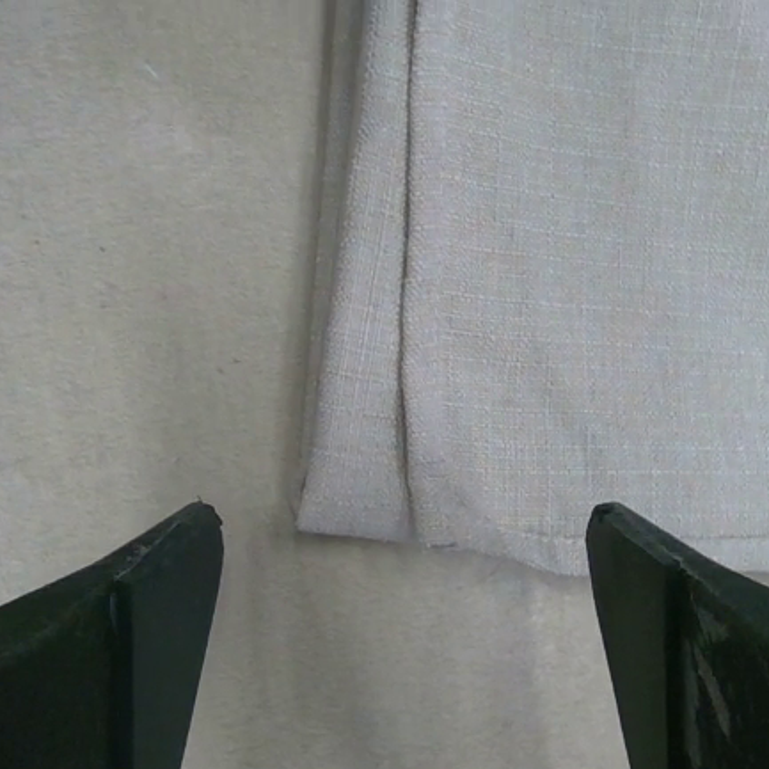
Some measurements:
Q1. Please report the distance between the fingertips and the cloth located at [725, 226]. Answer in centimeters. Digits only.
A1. 12.0

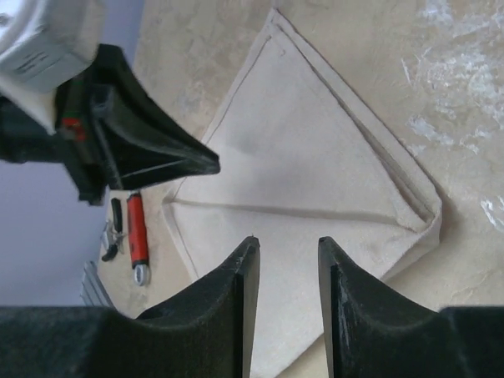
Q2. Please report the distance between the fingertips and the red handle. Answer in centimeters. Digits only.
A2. 43.5

